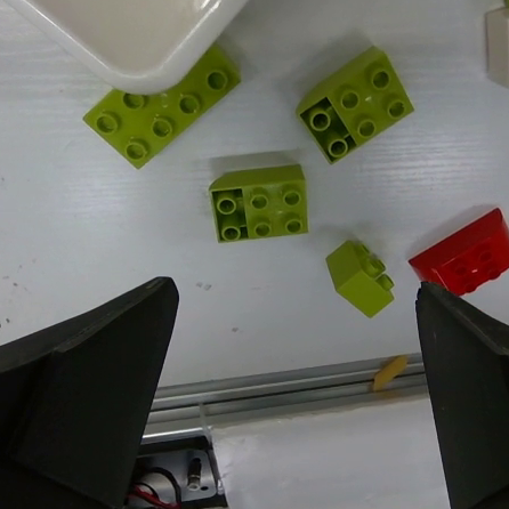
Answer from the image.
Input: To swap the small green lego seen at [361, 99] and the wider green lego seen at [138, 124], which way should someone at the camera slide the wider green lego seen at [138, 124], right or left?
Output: right
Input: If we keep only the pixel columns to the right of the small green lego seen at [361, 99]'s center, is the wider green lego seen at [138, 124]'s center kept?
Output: no
